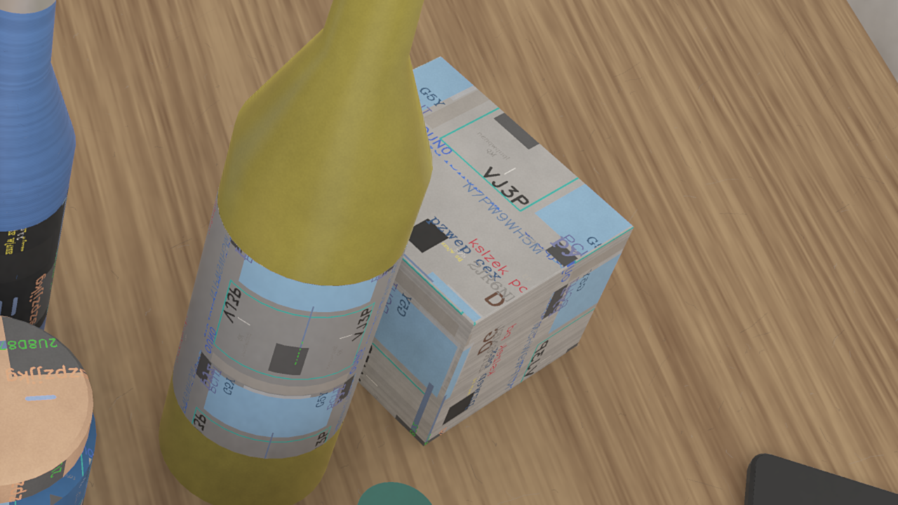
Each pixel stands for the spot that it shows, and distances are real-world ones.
The Euclidean distance from the spot at pixel (443, 257) to the spot at pixel (382, 175) measures 146 millimetres.
In this image, the depth of the spot at pixel (468, 372) is roughly 856 millimetres.
Relative to the camera, the spot at pixel (518, 239) sits at a depth of 860 millimetres.
The distance between the camera and the spot at pixel (241, 469) comes out to 810 millimetres.
